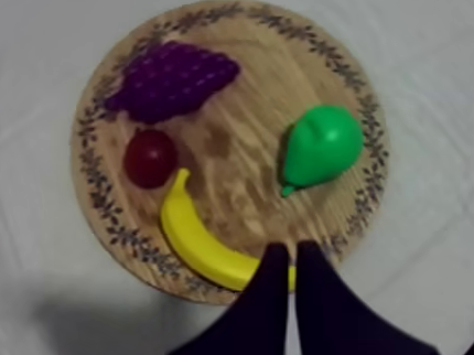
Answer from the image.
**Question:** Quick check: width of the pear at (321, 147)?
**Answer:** 7.8 centimetres

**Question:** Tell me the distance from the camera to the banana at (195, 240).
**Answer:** 35.9 centimetres

